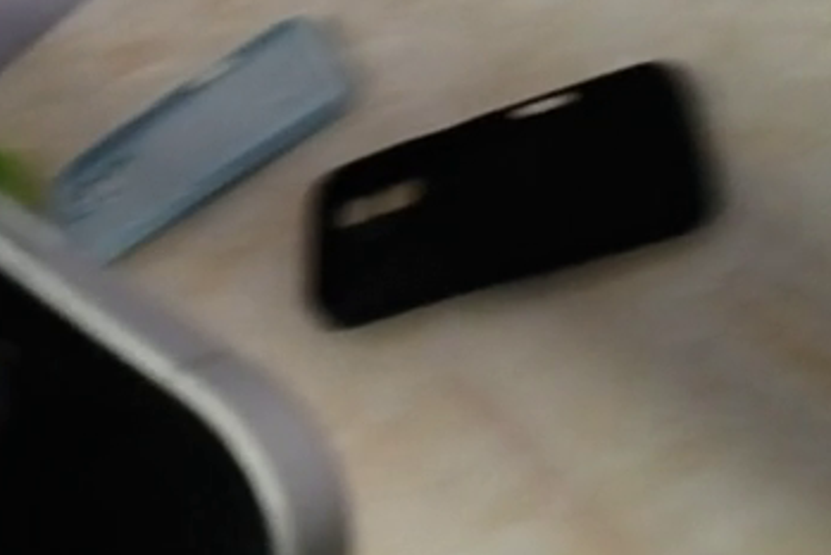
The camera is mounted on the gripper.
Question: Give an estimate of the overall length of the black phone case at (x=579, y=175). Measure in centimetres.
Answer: 15.0 cm

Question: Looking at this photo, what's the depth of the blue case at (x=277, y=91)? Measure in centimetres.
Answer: 55.6 cm

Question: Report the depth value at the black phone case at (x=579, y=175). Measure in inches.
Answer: 16.6 in

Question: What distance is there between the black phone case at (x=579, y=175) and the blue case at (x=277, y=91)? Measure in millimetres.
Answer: 173 mm

